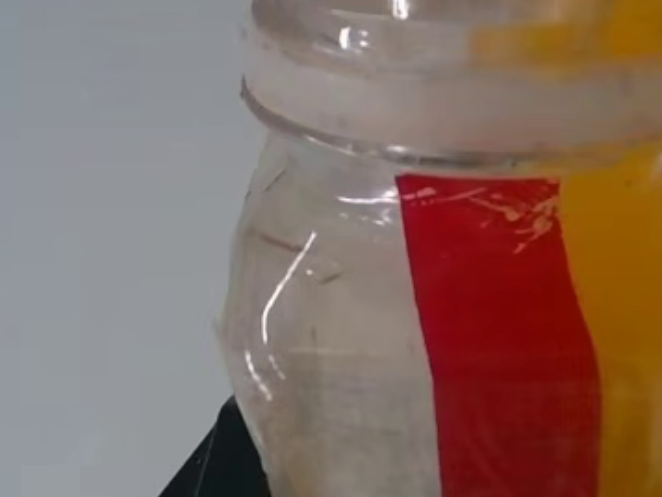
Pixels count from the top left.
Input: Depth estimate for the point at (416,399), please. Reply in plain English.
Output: Somewhere near 56 mm.
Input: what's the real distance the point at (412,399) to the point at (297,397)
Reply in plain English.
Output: Just about 10 mm.
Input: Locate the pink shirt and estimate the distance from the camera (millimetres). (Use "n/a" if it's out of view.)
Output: n/a
